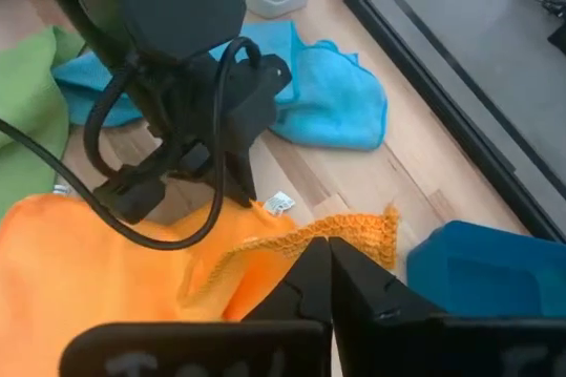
Is the white care label at (x=280, y=203) currently to the left of your hand?
yes
Straight-line from the fingertips, is the green towel at (x=9, y=84) at most 0.6m away?
yes
What's the horizontal direction, as seen in this image, that the cloth at (x=65, y=279) should be moved to line up with the gripper?
right
Which direction on screen, down or up, brings the cloth at (x=65, y=279) to the white care label at (x=280, y=203)?
up
